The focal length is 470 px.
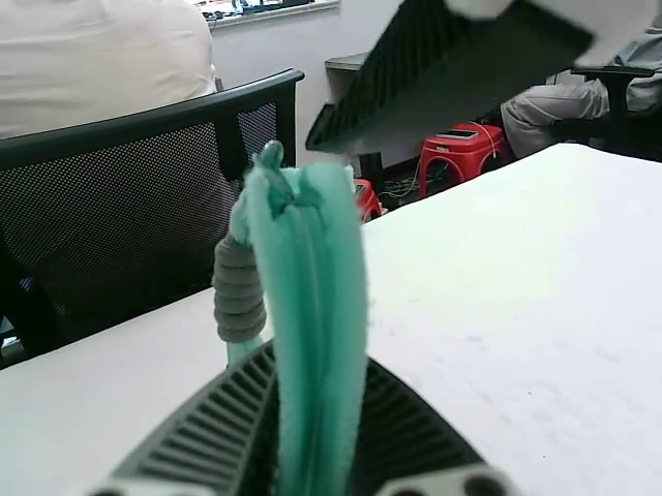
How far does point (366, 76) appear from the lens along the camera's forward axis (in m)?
0.113

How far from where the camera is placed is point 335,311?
9.5 centimetres

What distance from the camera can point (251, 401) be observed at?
0.326 feet

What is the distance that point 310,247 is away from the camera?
0.096m

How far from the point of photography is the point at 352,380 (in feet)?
0.313

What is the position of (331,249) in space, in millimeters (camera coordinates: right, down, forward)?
(0, 1, 96)

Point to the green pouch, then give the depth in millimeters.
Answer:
(310, 269), 96 millimeters

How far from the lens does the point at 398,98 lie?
3.87 inches

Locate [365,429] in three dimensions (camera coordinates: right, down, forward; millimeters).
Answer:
(7, 38, 96)

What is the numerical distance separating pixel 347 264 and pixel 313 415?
0.105 ft

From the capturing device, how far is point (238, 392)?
10.2 cm

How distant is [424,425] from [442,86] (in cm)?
6.8

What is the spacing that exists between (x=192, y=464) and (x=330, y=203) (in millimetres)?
56

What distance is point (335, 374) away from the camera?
95 mm

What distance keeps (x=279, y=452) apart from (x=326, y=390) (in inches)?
0.63
